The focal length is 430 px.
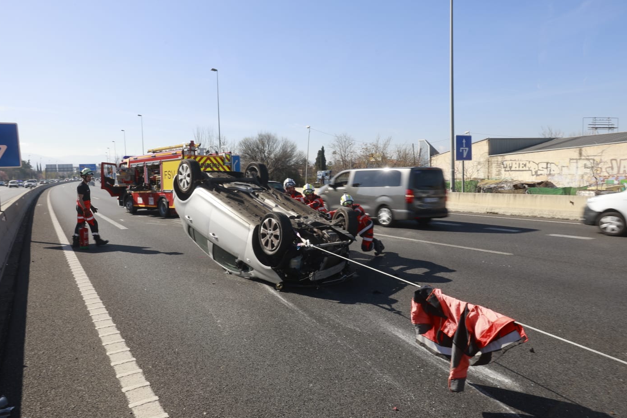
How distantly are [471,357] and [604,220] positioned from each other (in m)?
10.2

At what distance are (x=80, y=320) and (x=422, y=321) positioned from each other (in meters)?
3.93

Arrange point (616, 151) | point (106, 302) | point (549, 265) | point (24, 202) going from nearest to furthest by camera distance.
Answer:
point (106, 302) < point (549, 265) < point (24, 202) < point (616, 151)

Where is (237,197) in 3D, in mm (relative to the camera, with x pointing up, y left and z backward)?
(185, 1273, -7281)

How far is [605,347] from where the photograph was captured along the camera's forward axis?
419 centimetres

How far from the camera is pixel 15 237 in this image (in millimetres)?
11886

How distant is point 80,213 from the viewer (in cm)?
970

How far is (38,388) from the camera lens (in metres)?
3.40

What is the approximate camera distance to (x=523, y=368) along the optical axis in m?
3.76

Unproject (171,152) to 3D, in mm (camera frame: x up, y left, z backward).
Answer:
(2176, 5425, -16527)

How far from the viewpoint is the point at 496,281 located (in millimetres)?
6585

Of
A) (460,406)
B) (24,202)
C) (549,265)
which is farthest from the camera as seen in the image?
(24,202)

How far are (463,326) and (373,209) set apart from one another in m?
10.7

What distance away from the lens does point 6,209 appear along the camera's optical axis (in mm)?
13117

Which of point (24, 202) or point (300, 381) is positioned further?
point (24, 202)

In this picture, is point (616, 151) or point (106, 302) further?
point (616, 151)

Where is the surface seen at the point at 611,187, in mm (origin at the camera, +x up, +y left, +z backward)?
(1271, -17398, -25459)

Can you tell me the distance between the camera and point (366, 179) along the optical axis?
553 inches

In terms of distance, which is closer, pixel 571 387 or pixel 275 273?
pixel 571 387

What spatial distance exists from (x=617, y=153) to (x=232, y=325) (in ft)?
110

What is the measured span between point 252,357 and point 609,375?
3.04m

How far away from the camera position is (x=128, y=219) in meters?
16.3

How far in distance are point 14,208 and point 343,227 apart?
1362 centimetres
